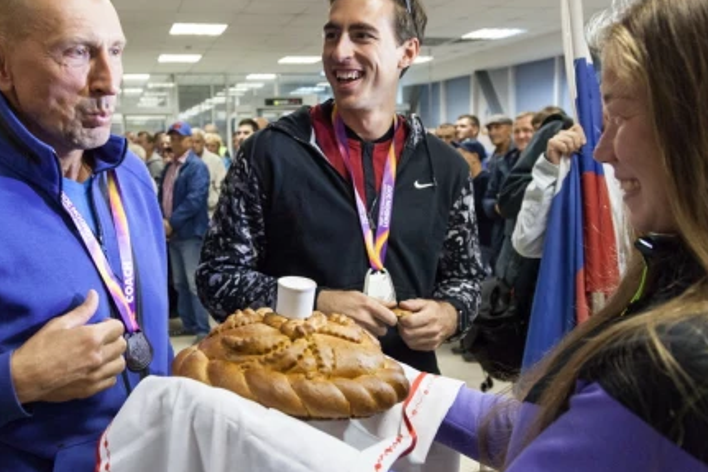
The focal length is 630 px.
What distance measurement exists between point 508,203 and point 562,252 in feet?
4.00

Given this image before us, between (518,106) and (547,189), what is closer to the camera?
(547,189)

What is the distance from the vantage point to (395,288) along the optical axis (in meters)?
1.62

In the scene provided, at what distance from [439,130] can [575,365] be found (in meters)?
7.23

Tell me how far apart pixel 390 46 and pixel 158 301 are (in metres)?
0.89

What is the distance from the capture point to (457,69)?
15314 mm

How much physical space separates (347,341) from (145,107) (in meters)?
15.5

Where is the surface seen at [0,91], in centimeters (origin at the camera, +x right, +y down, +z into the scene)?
(-61, -25, 103)

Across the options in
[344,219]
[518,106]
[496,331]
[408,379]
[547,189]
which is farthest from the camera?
[518,106]

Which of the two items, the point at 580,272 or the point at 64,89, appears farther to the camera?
the point at 580,272

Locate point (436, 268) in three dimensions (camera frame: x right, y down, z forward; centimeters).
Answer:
(22, 9, 172)

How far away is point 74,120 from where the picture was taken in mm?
1045

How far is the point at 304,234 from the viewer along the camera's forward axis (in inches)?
61.1

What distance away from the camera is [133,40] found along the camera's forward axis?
33.7ft

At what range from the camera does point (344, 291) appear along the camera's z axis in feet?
4.64

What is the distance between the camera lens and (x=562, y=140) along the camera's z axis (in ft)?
6.86

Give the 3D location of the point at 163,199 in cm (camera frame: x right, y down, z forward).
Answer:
(-175, -33, 563)

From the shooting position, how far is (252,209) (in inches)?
61.9

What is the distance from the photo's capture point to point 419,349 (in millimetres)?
1485

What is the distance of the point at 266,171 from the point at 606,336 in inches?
39.8

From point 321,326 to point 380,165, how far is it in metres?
0.78

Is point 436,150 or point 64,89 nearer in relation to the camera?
point 64,89

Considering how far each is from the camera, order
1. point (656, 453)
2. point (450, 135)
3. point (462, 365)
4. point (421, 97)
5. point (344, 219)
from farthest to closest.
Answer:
point (421, 97) → point (450, 135) → point (462, 365) → point (344, 219) → point (656, 453)
